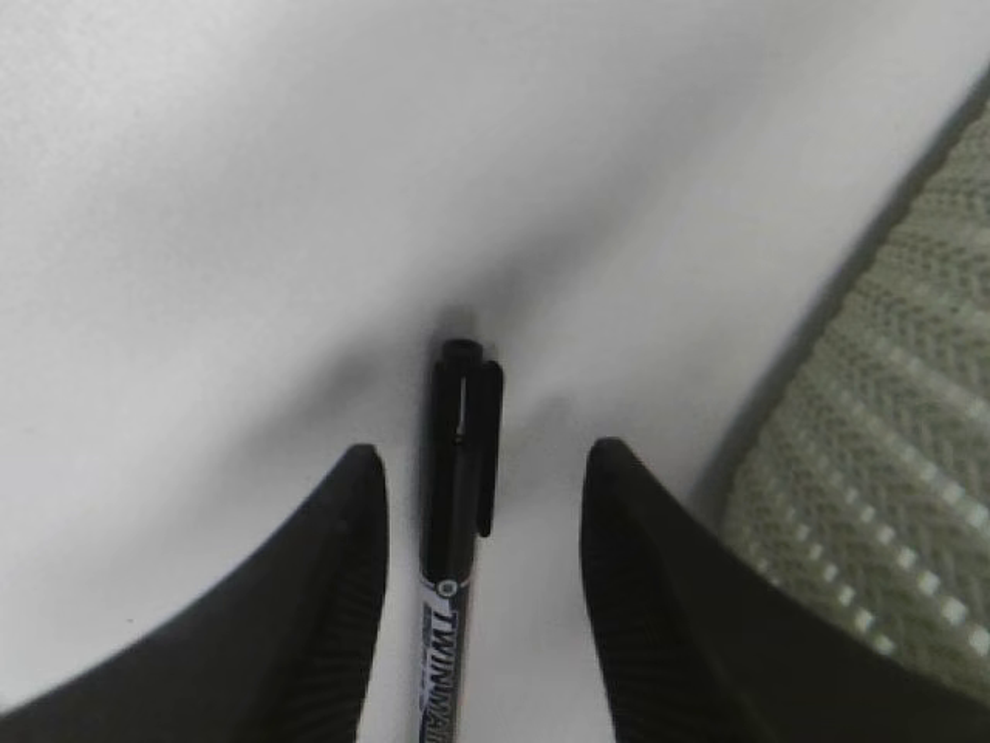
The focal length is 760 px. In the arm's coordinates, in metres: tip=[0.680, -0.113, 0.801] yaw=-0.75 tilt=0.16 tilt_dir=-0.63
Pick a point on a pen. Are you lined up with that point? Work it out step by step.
Pen: at (466, 386)
Where the gripper would land: (472, 439)
Offset right in the picture: about 0.000 m
Offset up in the picture: about 0.011 m
Picture right, in the arm's axes = (cos(yaw), sin(yaw)) = (cos(-0.75), sin(-0.75)) = (0.732, -0.682)
Picture up, in the arm's axes = (-sin(yaw), cos(yaw)) = (0.682, 0.732)
Move = offset right * picture right + offset up * picture up = 0.000 * (0.732, -0.682) + 0.011 * (0.682, 0.732) = (0.008, 0.008) m
Target = tip + move = (0.680, -0.113) + (0.008, 0.008) = (0.688, -0.105) m
Length of the move = sqrt(0.008^2 + 0.008^2) = 0.011 m
Lined up (within 0.02 m)? 0.011 < 0.02, so yes
